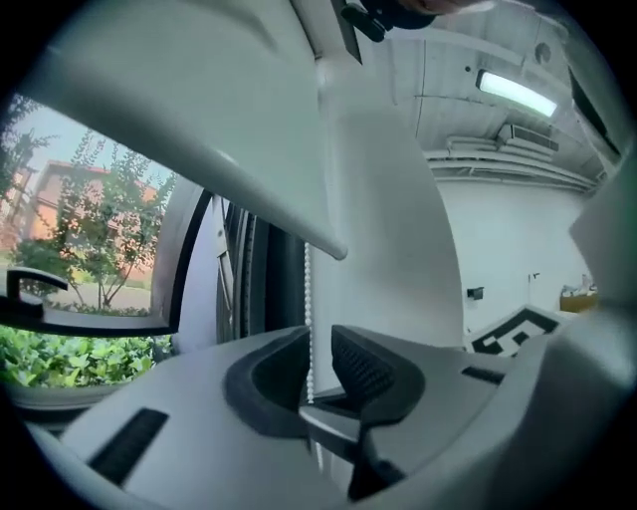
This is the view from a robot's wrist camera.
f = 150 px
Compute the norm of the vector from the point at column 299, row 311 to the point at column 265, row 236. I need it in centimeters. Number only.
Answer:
11.8
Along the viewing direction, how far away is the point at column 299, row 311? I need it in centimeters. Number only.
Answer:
20.6
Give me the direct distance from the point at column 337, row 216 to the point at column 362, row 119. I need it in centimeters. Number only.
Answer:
26.7
